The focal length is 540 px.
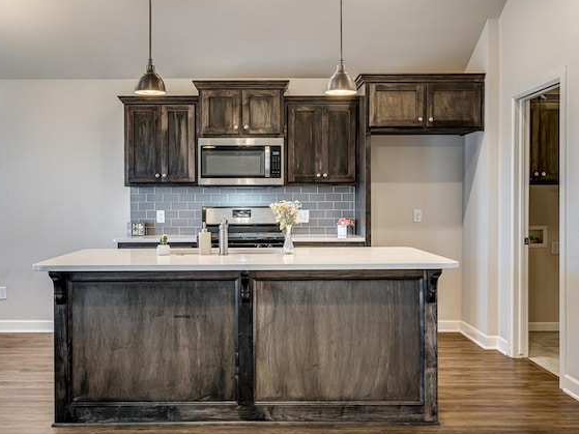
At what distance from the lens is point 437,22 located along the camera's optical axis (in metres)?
4.79

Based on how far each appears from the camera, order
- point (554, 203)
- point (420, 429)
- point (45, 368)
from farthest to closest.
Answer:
point (554, 203), point (45, 368), point (420, 429)

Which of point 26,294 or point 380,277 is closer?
point 380,277

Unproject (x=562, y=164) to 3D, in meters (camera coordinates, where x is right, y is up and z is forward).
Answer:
(1.82, 0.35, 3.59)

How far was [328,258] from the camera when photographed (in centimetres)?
321

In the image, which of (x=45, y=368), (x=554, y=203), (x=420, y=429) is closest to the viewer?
(x=420, y=429)

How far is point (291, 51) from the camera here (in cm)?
505

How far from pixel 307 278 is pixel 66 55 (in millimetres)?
3505

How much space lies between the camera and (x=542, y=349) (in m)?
4.68

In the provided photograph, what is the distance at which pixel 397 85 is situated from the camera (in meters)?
4.74

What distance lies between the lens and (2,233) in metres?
5.37

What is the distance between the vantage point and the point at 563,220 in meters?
3.60

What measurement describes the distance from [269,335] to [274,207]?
0.79m

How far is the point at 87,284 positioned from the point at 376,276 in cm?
166

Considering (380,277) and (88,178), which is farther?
(88,178)

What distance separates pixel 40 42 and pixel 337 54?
2744 mm

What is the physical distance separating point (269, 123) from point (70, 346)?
2.68 meters

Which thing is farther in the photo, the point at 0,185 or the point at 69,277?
the point at 0,185

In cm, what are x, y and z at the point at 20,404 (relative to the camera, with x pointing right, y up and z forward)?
(-170, -118, 342)

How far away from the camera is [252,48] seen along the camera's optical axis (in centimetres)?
501

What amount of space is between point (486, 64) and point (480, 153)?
30.7 inches

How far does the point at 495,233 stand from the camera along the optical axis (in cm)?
465

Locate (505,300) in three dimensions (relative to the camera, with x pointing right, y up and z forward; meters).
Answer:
(1.82, -0.71, 4.56)
